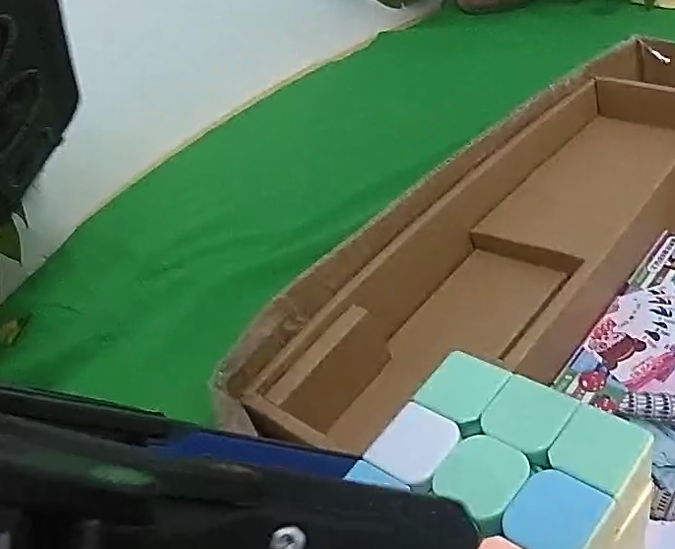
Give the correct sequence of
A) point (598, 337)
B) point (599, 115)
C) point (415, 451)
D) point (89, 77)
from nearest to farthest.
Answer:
1. point (415, 451)
2. point (598, 337)
3. point (599, 115)
4. point (89, 77)

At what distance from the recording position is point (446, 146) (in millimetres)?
453

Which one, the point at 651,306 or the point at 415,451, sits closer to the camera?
the point at 415,451

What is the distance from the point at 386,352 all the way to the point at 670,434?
11.7 cm

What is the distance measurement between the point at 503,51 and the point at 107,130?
477 mm

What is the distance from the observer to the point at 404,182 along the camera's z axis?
0.43 m

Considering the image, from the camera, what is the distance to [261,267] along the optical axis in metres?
0.41

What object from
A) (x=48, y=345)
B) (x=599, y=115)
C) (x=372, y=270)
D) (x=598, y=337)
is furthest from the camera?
(x=48, y=345)

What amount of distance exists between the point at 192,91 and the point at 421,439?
0.74m

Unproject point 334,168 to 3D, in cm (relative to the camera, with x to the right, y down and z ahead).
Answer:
(-0.4, -8.7, 49.2)

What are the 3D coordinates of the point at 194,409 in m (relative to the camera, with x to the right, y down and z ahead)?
(-0.080, 0.070, 0.325)

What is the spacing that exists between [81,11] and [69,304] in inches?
15.36

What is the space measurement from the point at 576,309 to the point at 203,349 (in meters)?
0.23

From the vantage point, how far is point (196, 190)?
57.7 centimetres

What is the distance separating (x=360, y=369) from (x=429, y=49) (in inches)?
21.57

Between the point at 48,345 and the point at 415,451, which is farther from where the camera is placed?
the point at 48,345

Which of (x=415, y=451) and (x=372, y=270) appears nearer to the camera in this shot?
(x=415, y=451)

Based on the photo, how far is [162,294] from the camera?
1.452 ft

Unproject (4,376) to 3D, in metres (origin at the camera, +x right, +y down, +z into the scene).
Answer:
(-0.299, 0.068, 0.481)

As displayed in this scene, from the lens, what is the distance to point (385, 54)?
2.354 ft

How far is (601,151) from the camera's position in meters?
0.29

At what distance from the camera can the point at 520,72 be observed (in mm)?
538

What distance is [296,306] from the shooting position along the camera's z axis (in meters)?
0.25
